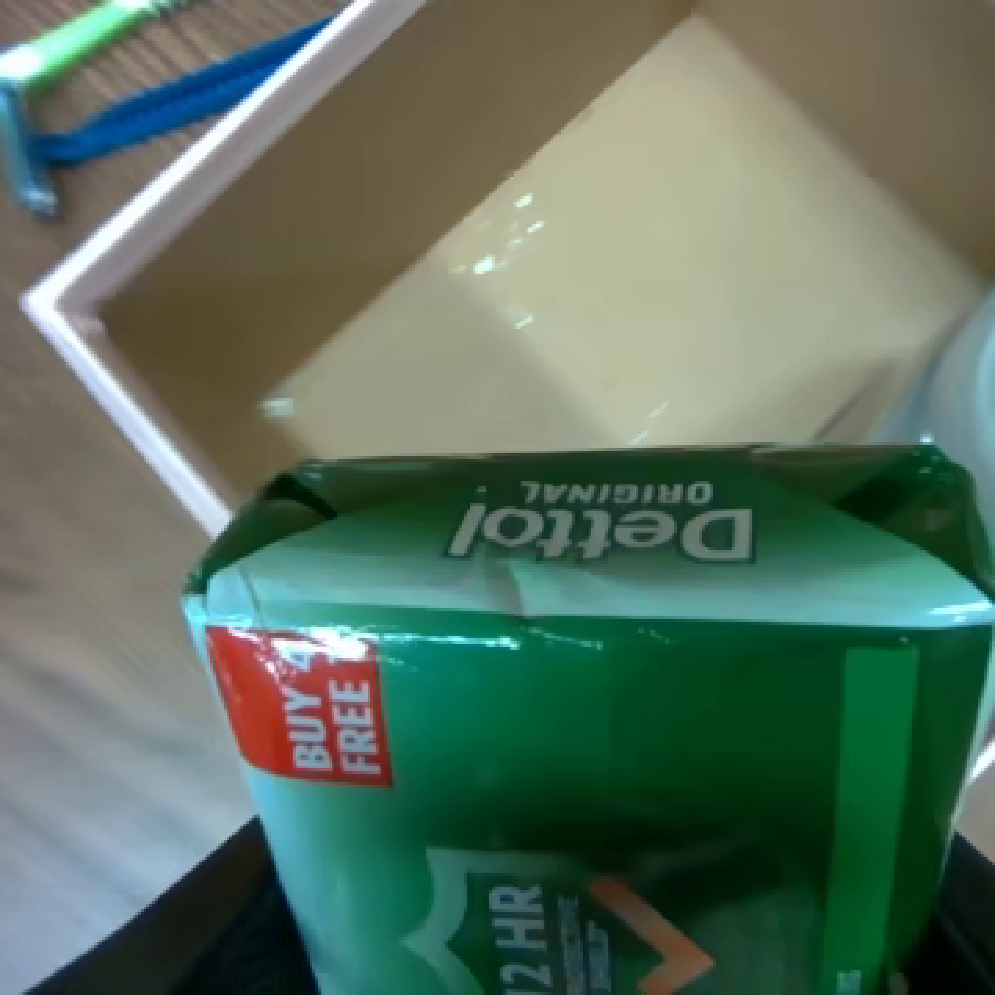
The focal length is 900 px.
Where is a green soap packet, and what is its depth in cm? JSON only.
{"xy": [612, 675], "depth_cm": 5.4}
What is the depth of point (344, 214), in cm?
23.0
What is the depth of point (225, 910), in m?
0.064
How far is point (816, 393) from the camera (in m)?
0.267
